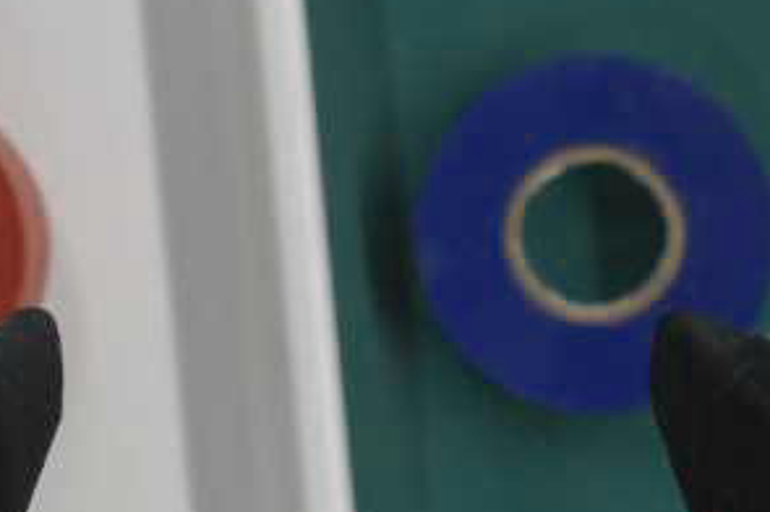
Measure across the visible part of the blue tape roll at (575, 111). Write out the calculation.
Real size: about 7.4 cm
Opposite edges: (451, 337), (732, 120)
Apparent size = sqrt((732 - 451)^2 + (337 - 120)^2) = 355 px
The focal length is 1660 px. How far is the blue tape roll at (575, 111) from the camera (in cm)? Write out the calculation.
Distance from the camera = focal length * real size / apparent size = 1660 * 7.4 / 355 = 34.6 cm
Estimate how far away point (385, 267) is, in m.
0.373
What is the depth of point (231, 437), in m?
0.378
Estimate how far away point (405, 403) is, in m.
0.374
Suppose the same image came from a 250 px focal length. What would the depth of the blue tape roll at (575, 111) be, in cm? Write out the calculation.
Distance from the camera = focal length * real size / apparent size = 250 * 7.4 / 355 = 5.2 cm
